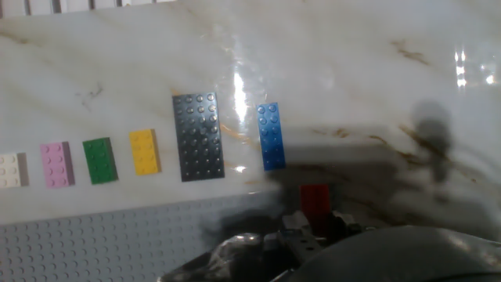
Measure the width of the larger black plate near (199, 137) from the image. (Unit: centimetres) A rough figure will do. Something like 3 centimetres.
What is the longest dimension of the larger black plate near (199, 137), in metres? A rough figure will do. Probably 0.06 metres.
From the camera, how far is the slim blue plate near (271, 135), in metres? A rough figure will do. I'd estimate 0.26 metres.
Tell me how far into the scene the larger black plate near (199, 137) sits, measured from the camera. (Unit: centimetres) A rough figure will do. 26 centimetres from the camera.
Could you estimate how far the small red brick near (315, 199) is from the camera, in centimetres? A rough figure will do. It's 21 centimetres away.
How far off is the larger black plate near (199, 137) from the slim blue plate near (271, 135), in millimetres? About 53 millimetres apart.
